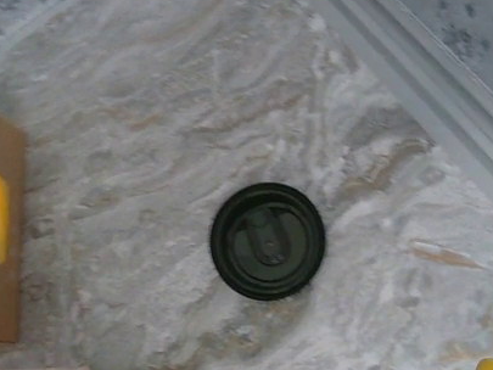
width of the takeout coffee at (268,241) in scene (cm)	9
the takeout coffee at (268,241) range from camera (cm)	38
